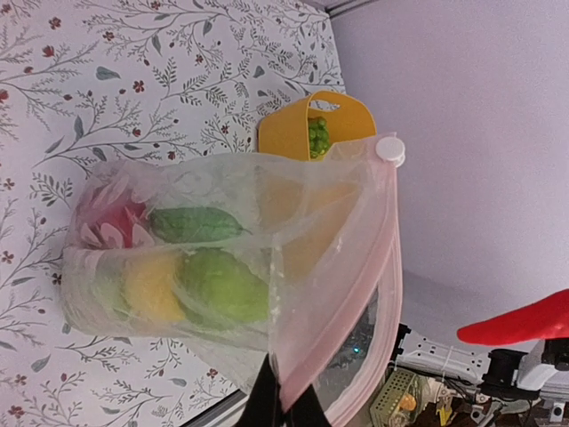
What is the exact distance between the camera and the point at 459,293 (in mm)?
649

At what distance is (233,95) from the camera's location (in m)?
0.440

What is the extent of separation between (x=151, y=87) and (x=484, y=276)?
76.2cm

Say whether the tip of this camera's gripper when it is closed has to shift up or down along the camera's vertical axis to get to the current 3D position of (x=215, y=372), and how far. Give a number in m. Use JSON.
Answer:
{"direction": "down", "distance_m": 0.194}

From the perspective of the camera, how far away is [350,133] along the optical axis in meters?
0.551

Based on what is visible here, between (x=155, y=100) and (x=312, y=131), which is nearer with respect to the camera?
(x=155, y=100)

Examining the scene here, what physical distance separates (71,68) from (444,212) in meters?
0.745

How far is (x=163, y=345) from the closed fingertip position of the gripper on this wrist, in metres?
0.326

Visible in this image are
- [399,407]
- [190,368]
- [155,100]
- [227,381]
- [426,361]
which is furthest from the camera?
[399,407]

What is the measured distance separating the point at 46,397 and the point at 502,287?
862mm

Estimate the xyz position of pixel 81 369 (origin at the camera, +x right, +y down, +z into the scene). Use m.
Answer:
(-0.235, 0.188, 0.268)

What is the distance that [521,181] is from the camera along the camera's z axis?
499mm

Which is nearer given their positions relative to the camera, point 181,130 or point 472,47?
point 181,130

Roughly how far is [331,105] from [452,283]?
20.34 inches

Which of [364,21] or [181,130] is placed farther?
[364,21]

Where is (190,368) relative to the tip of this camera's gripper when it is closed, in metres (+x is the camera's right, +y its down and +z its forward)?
(-0.129, 0.174, 0.283)

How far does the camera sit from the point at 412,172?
2.202ft

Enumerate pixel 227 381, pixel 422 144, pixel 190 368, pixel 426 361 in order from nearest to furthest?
pixel 190 368 < pixel 227 381 < pixel 426 361 < pixel 422 144

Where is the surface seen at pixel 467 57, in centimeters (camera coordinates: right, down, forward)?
(39.8, -32.7, 51.1)

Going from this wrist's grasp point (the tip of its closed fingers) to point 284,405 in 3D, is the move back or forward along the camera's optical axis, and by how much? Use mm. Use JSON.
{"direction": "back", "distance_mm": 29}

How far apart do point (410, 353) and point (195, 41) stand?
25.86 inches

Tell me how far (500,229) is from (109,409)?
2.573 feet

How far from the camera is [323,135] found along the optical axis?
542mm

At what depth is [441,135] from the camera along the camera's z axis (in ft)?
1.976

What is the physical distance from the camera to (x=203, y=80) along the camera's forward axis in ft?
1.310

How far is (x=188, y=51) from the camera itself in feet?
1.244

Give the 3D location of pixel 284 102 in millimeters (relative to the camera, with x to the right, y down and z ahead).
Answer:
(4, -191, 519)
